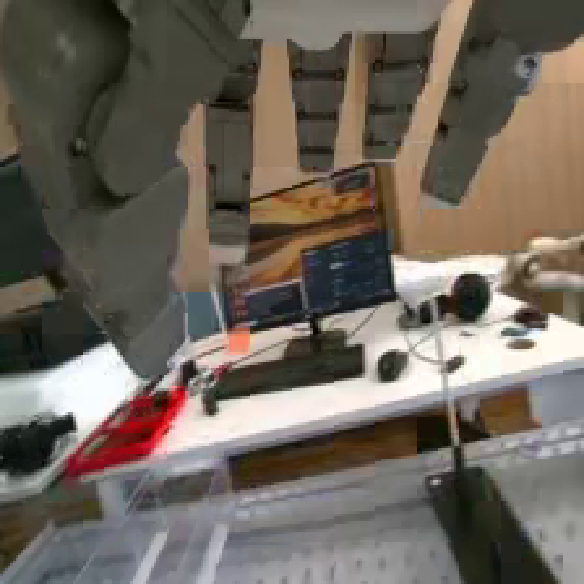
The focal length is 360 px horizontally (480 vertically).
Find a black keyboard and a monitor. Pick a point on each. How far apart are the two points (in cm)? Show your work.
Black keyboard: at (288, 374), depth ≈ 96.6 cm
Monitor: at (319, 248), depth ≈ 110.1 cm
Difference across the image ≈ 28.2 cm
Depth difference = 110.1 - 96.6 = 13.5 cm
Total distance = √(difference across the image² + depth difference²) = √(28.2² + 13.5²) = 31.3 cm
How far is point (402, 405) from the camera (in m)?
0.745
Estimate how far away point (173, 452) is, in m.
0.781
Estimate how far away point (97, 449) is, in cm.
84.8
